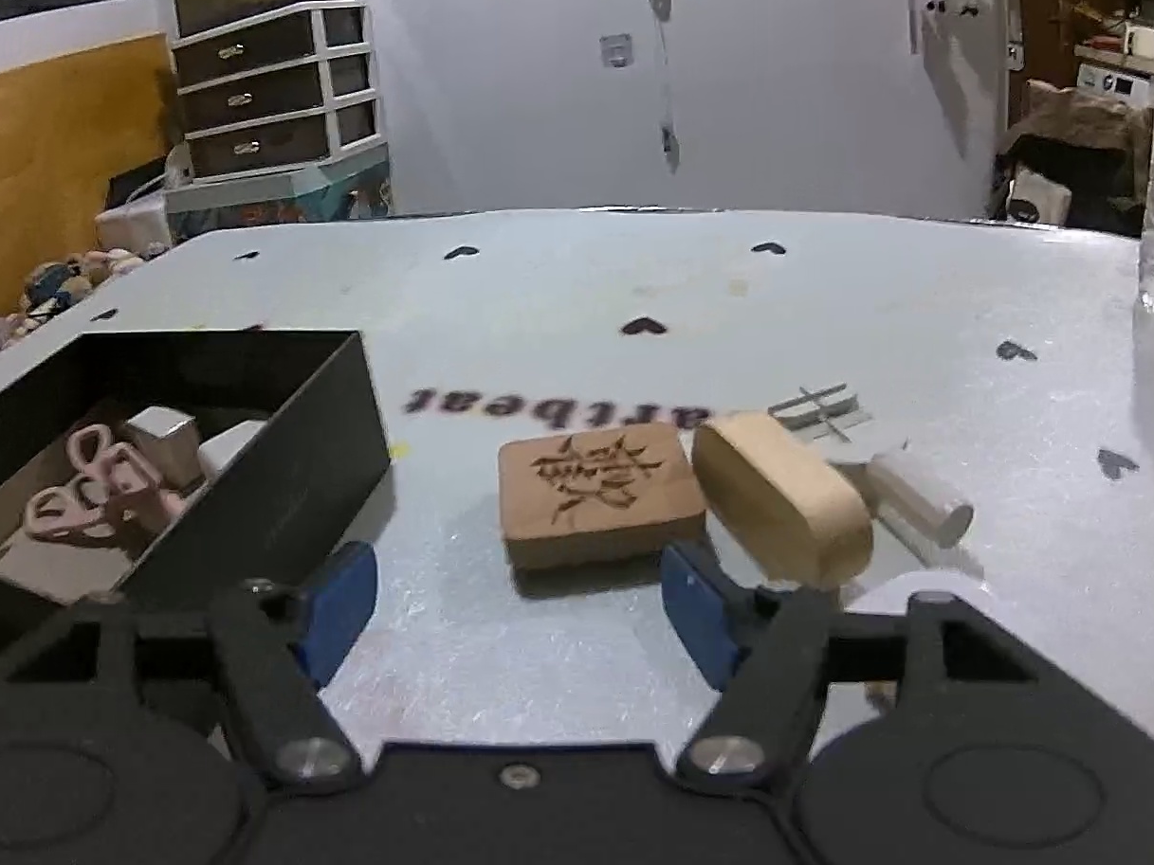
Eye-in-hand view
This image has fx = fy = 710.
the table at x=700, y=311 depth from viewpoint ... 43 cm
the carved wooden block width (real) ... 7 cm
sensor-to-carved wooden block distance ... 26 cm
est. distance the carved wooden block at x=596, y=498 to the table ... 22 cm
